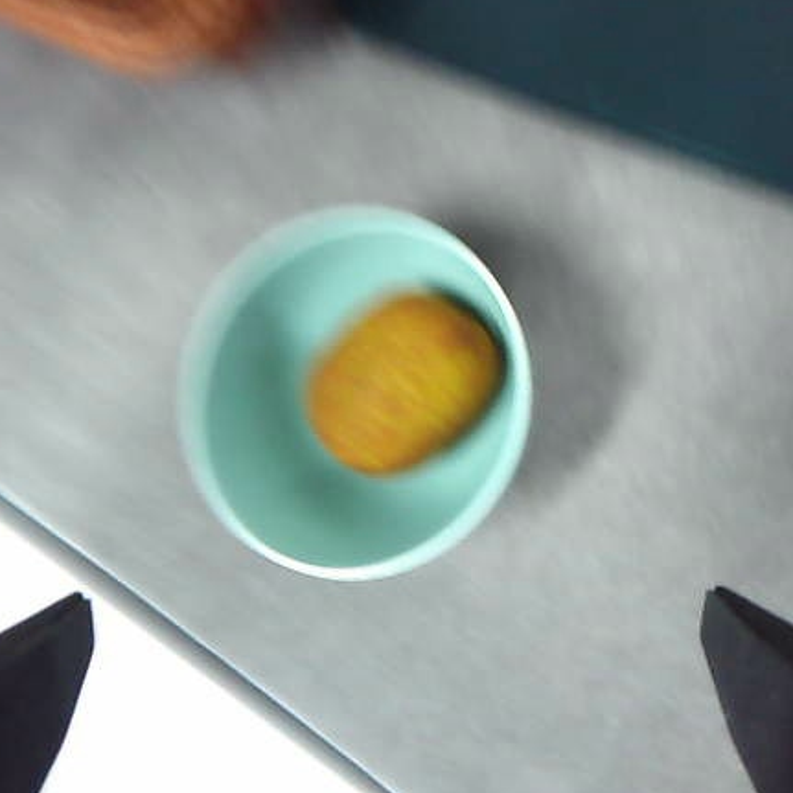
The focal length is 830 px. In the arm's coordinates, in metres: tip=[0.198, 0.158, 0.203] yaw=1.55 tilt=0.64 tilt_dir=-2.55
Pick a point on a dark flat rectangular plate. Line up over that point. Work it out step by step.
Dark flat rectangular plate: pixel (679, 70)
Where the gripper would land: (599, 572)
Gap right in the picture ≈ 0.033 m
Gap up in the picture ≈ 0.174 m
Picture right, in the arm's axes = (cos(yaw), sin(yaw)) = (cos(1.55), sin(1.55)) = (0.021, 1.000)
Picture up, in the arm's axes = (-sin(yaw), cos(yaw)) = (-1.000, 0.021)
Move = gap right · picture right + gap up · picture up = 0.033 · (0.021, 1.000) + 0.174 · (-1.000, 0.021) = (-0.173, 0.037) m
Target = tip + move = (0.198, 0.158) + (-0.173, 0.037) = (0.025, 0.195) m
Distance to move = √((-0.173)² + 0.037²) = 0.177 m
Already lined up (within 0.02 m)? 0.177 ≥ 0.02, so no
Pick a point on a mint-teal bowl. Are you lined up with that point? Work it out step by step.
Mint-teal bowl: pixel (247, 438)
Where the gripper would land: (599, 572)
Gap right in the picture ≈ -0.120 m
Gap up in the picture ≈ 0.047 m
Picture right, in the arm's axes = (cos(yaw), sin(yaw)) = (cos(1.55), sin(1.55)) = (0.021, 1.000)
Picture up, in the arm's axes = (-sin(yaw), cos(yaw)) = (-1.000, 0.021)
Move = gap right · picture right + gap up · picture up = -0.120 · (0.021, 1.000) + 0.047 · (-1.000, 0.021) = (-0.050, -0.119) m
Target = tip + move = (0.198, 0.158) + (-0.050, -0.119) = (0.148, 0.039) m
Distance to move = √((-0.050)² + (-0.119)²) = 0.129 m
Lined up (within 0.02 m)? 0.129 ≥ 0.02, so no
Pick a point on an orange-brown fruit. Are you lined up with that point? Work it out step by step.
Orange-brown fruit: pixel (403, 383)
Where the gripper would land: (599, 572)
Gap right in the picture ≈ -0.054 m
Gap up in the picture ≈ 0.062 m
Picture right, in the arm's axes = (cos(yaw), sin(yaw)) = (cos(1.55), sin(1.55)) = (0.021, 1.000)
Picture up, in the arm's axes = (-sin(yaw), cos(yaw)) = (-1.000, 0.021)
Move = gap right · picture right + gap up · picture up = -0.054 · (0.021, 1.000) + 0.062 · (-1.000, 0.021) = (-0.063, -0.053) m
Target = tip + move = (0.198, 0.158) + (-0.063, -0.053) = (0.135, 0.105) m
Distance to move = √((-0.063)² + (-0.053)²) = 0.082 m
Lined up (within 0.02 m)? 0.082 ≥ 0.02, so no
